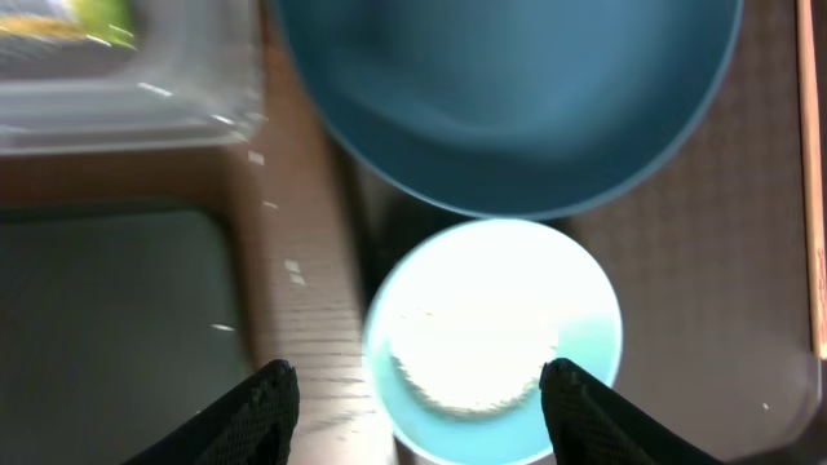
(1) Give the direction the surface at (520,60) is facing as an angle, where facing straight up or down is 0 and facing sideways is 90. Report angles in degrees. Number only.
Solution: 3
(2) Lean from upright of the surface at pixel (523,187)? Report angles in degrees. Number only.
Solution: 25
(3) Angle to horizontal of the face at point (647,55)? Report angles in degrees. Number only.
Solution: 56
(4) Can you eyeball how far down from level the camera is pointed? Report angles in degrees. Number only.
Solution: 79
